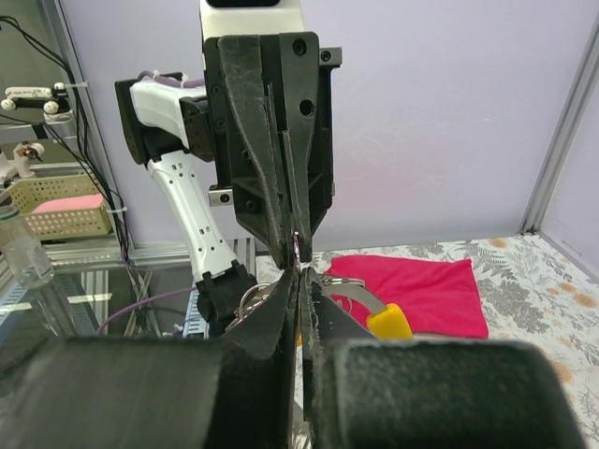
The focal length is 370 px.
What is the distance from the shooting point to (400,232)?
93.8 cm

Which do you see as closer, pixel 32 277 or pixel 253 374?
pixel 253 374

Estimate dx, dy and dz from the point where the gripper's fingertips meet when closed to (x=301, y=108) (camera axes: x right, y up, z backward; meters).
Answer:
(0.000, 0.080, -0.039)

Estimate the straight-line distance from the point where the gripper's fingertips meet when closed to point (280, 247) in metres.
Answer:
0.014

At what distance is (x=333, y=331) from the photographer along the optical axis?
0.269 feet

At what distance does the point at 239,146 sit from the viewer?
20.4 centimetres

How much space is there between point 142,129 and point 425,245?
0.653 meters

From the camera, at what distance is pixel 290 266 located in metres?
0.148

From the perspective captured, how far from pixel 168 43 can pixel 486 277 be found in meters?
0.774

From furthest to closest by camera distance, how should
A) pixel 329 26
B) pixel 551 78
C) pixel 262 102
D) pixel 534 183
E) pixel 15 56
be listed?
1. pixel 15 56
2. pixel 534 183
3. pixel 551 78
4. pixel 329 26
5. pixel 262 102

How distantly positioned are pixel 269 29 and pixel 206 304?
431 millimetres

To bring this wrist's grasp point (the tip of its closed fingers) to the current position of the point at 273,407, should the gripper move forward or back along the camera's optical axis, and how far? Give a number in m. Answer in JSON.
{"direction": "back", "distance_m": 0.094}

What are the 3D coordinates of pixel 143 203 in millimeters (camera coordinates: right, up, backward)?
(-354, 56, -812)

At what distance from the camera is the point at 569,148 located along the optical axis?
2.736ft

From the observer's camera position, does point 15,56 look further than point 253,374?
Yes

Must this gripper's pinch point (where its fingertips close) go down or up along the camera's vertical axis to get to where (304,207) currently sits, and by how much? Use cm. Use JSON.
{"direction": "up", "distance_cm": 2.8}

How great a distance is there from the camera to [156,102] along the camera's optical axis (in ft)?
1.428

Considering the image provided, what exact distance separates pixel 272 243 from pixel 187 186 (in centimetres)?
42.0

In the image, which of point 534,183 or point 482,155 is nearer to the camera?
point 482,155

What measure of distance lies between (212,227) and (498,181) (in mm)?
713

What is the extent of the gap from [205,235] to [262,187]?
39.8cm

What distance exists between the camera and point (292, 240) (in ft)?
0.512

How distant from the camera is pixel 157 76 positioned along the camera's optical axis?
46.6cm

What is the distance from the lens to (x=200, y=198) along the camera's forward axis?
553 mm

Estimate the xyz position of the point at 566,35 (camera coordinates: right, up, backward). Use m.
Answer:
(0.530, 0.389, -0.728)

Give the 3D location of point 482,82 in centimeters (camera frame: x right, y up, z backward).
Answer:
(37.6, 30.6, -76.0)

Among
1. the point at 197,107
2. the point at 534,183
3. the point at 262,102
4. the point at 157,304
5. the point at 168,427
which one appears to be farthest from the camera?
the point at 534,183
